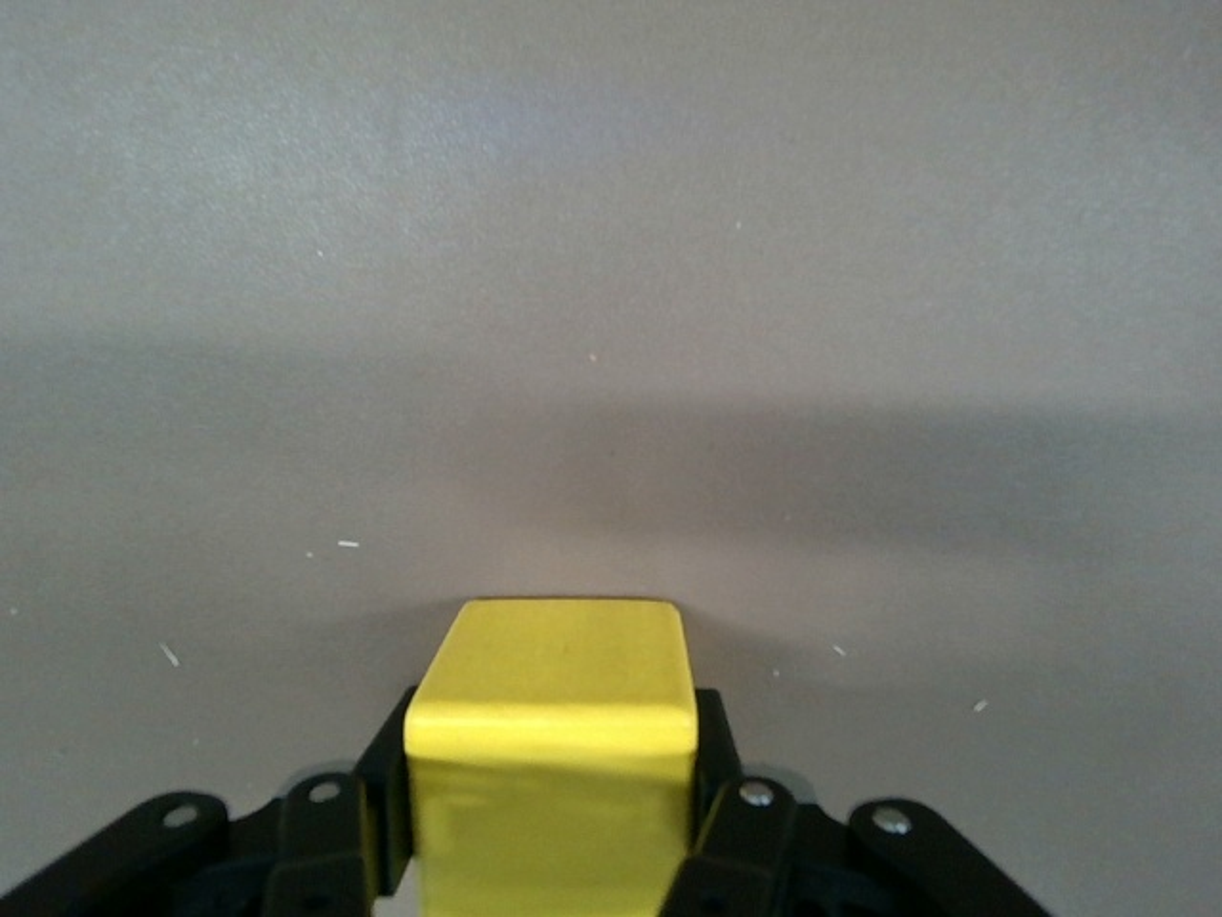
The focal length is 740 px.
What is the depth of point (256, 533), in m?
0.169
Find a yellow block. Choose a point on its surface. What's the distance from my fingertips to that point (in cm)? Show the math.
Where the fingertips would meet: pixel (567, 730), depth ≈ 16.4 cm
Yellow block: pixel (548, 730), depth ≈ 12.3 cm
Ahead = object depth - fingertip depth = 12.3 - 16.4 = -4.1 cm
Right of the fingertips ≈ 0.0 cm
Down from the fingertips ≈ -1.5 cm
Straight-line distance = sqrt(ahead^2 + right^2 + down^2) = sqrt((-4.1)^2 + 0.0^2 + (-1.5)^2) = 4.4 cm
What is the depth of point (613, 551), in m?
0.168
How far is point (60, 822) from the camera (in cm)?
18.7
